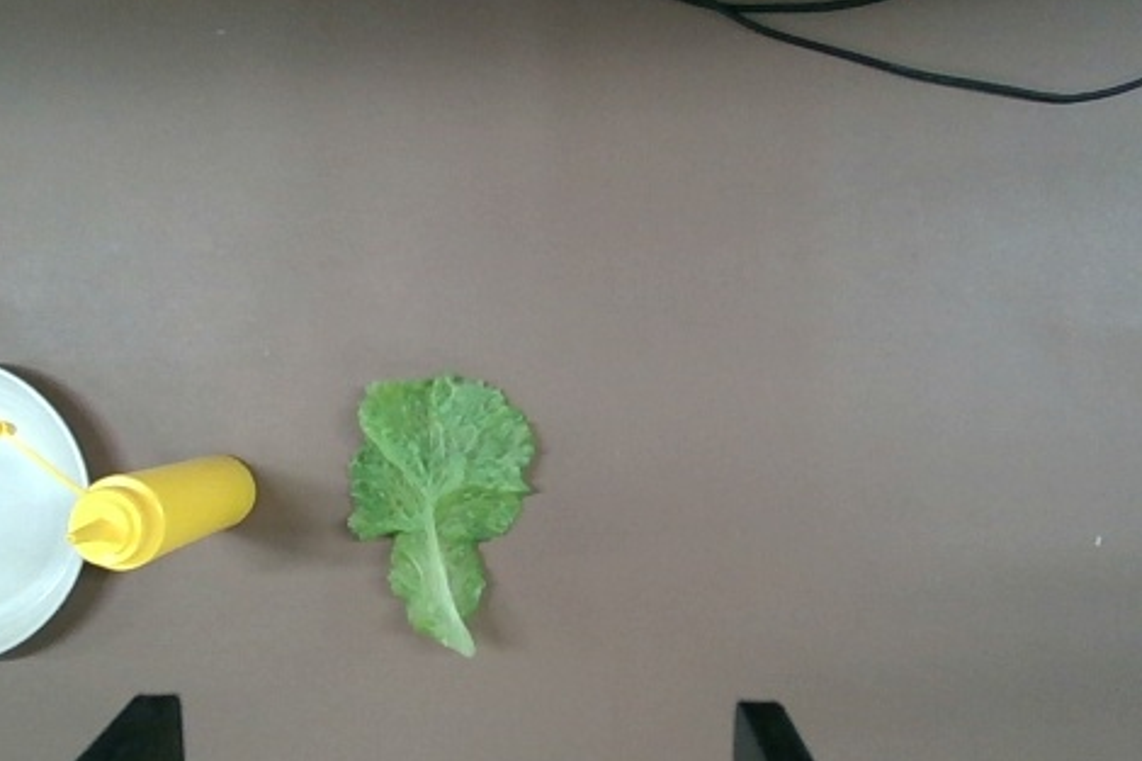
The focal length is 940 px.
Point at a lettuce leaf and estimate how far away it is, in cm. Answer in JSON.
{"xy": [438, 472], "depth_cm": 58.0}
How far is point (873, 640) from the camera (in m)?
0.579
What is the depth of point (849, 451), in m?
0.580
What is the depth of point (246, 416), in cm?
60.7
